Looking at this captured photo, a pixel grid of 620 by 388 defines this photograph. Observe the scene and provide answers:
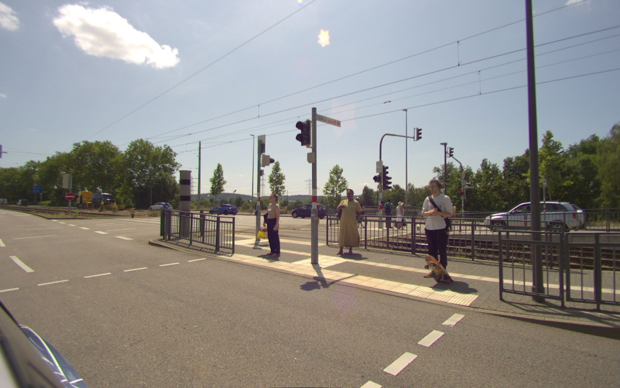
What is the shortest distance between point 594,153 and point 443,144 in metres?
56.4

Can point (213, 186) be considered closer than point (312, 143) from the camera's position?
No

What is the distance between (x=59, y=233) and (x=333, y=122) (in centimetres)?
1336

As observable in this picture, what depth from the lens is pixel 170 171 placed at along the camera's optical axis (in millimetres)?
73460

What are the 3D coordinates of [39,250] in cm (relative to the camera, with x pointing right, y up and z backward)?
(-759, -160, -922)

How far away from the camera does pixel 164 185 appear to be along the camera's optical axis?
63994 mm

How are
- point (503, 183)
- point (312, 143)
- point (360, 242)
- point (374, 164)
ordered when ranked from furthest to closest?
point (503, 183), point (374, 164), point (360, 242), point (312, 143)

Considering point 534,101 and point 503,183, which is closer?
point 534,101

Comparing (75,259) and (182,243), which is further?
(182,243)

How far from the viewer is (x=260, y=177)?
11.3 m

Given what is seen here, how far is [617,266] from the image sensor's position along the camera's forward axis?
778cm

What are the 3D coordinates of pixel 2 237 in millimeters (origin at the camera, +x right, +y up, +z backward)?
(-12065, -1715, -12843)

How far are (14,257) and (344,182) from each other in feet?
124

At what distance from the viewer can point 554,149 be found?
97.4 ft

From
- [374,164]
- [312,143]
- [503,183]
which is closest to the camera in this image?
[312,143]

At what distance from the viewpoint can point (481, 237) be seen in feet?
24.0

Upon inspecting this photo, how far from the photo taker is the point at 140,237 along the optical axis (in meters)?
12.6

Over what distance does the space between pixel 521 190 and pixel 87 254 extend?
60.5m

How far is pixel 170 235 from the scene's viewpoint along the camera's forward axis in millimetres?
10917

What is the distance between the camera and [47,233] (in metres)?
14.1

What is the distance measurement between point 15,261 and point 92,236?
230 inches

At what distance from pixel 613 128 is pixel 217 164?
6170 centimetres

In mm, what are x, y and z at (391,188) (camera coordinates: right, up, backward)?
(4877, 263, -18259)
